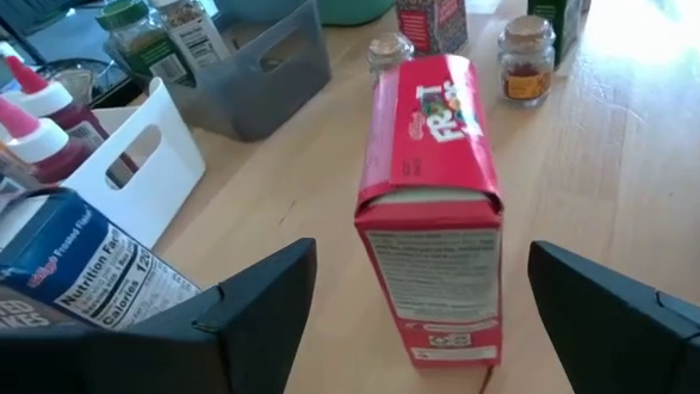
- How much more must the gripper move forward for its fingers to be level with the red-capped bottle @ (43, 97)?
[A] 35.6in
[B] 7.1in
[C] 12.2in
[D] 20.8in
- [B]
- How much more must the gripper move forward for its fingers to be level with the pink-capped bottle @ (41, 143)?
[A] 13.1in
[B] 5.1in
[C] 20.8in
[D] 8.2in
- [B]
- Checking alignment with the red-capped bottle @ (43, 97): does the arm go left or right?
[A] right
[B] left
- [B]
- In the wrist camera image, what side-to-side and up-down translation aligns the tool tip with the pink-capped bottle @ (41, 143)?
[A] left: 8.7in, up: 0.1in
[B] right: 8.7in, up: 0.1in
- [A]
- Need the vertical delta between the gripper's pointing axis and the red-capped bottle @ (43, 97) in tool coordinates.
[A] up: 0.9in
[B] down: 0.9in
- [A]
